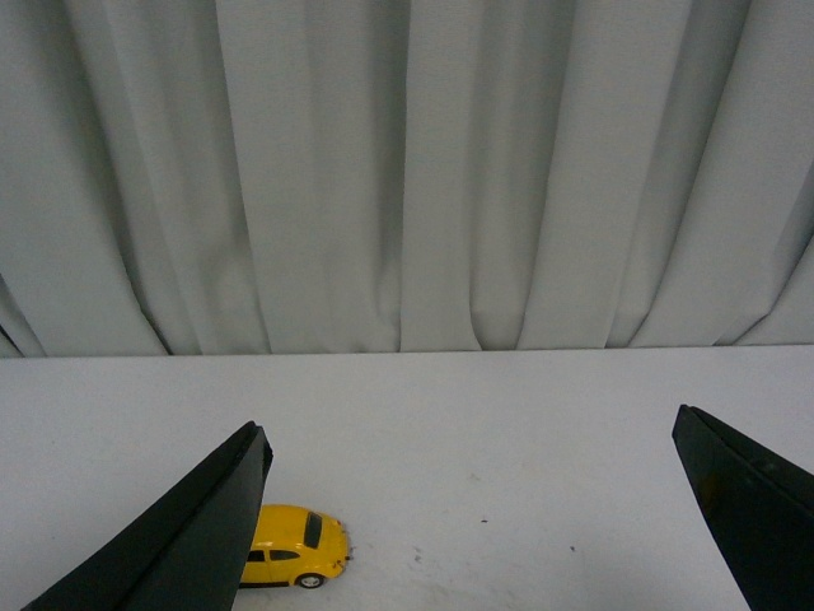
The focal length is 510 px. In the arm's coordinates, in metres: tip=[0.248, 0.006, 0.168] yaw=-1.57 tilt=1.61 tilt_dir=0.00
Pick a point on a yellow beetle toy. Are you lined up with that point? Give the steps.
Yellow beetle toy: at (295, 547)
Going straight down, the gripper lands: below the image
Error right in the image ≈ -0.084 m
Error up in the image ≈ 0.138 m
Image right, in the arm's axes = (cos(yaw), sin(yaw)) = (cos(-1.57), sin(-1.57)) = (0.001, -1.000)
Image up, in the arm's axes = (-sin(yaw), cos(yaw)) = (1.000, 0.001)
Move = error right × image right + error up × image up = -0.084 × (0.001, -1.000) + 0.138 × (1.000, 0.001) = (0.138, 0.084) m
Goal = tip + move = (0.248, 0.006) + (0.138, 0.084) = (0.386, 0.090) m
Length of the move = √(0.138² + 0.084²) = 0.162 m
Lined up (within 0.02 m)? 0.162 ≥ 0.02, so no
